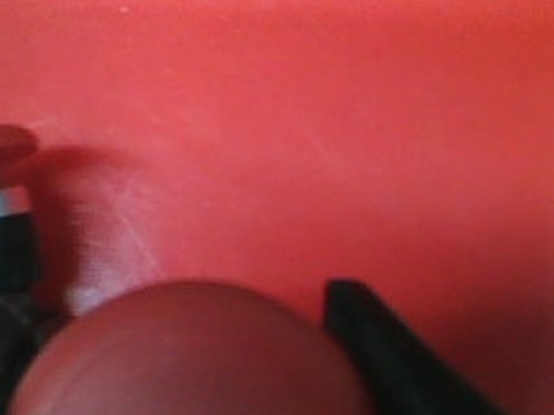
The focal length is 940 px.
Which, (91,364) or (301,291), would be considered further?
(301,291)

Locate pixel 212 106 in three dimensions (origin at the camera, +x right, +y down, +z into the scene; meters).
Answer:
(-0.014, -0.022, 0.211)

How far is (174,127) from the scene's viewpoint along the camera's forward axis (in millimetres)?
209

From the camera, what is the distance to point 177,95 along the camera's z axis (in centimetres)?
21.0

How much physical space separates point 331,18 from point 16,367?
0.465 ft

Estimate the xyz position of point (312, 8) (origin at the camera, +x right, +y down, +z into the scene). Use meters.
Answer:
(0.008, -0.046, 0.216)

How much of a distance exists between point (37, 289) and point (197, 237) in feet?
0.117

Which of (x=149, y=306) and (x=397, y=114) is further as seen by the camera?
(x=397, y=114)

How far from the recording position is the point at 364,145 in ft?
0.696

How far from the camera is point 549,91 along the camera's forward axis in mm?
217

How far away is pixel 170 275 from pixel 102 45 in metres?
0.054

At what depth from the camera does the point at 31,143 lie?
178 millimetres

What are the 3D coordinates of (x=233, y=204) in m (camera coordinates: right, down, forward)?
(-0.009, -0.001, 0.208)

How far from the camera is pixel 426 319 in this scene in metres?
0.207

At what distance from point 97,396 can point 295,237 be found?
4.89 inches

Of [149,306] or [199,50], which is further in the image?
[199,50]

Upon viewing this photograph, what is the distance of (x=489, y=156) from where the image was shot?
21.4cm

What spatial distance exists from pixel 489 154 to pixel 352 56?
36 millimetres

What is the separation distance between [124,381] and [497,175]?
14.3 centimetres

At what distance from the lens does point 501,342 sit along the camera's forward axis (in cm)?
20.8

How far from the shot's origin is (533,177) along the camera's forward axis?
214 mm
